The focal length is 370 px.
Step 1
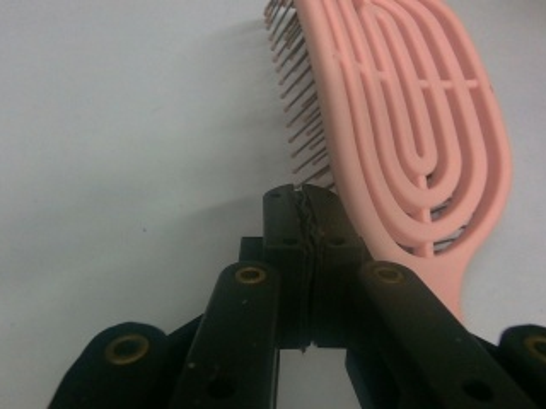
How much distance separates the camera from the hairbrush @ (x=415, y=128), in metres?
0.098

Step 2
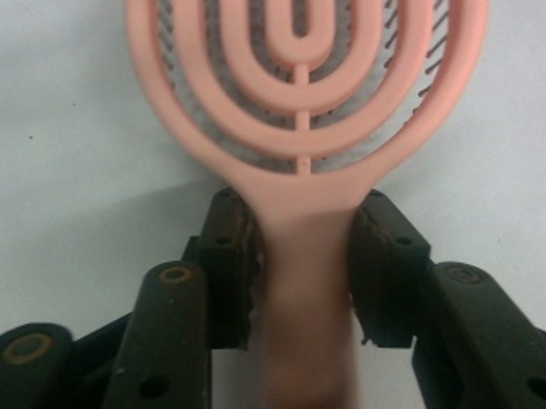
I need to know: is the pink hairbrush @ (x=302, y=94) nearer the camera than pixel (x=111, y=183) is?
Yep

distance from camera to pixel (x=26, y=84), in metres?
0.106

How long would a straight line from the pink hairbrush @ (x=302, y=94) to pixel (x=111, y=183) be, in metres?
0.064

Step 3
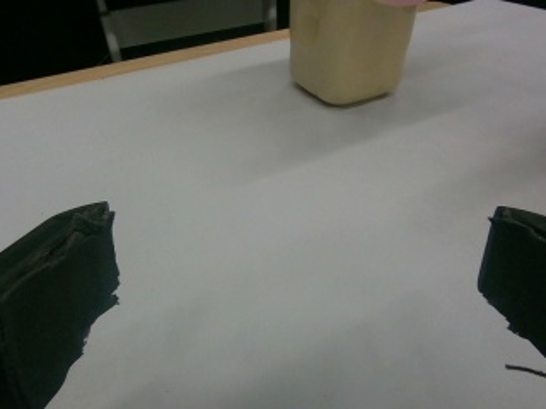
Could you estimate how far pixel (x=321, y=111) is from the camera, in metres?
0.319

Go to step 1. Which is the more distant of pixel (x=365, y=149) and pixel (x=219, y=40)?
pixel (x=219, y=40)

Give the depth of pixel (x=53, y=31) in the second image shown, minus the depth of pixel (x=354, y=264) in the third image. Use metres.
-0.087

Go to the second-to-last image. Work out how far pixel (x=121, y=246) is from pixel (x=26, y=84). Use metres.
0.055

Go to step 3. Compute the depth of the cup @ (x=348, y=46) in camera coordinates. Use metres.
0.283

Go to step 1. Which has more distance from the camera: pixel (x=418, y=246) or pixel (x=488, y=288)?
pixel (x=488, y=288)

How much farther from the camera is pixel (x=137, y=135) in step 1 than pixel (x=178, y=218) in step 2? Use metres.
0.041

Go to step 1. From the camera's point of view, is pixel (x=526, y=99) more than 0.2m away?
Nope

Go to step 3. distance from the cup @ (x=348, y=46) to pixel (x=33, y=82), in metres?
0.370

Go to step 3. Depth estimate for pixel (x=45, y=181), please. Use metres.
0.248

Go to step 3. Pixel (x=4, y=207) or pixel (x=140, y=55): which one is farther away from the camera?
pixel (x=140, y=55)

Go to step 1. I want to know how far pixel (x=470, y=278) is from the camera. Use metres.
0.132

